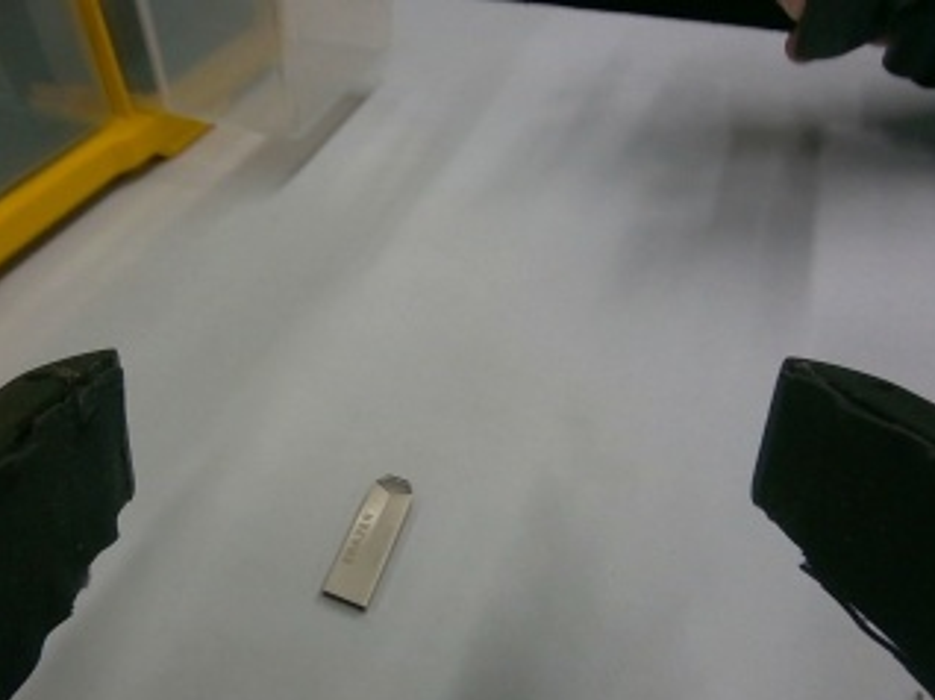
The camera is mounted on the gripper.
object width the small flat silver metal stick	13 mm
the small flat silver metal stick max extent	38 mm
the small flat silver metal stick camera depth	172 mm
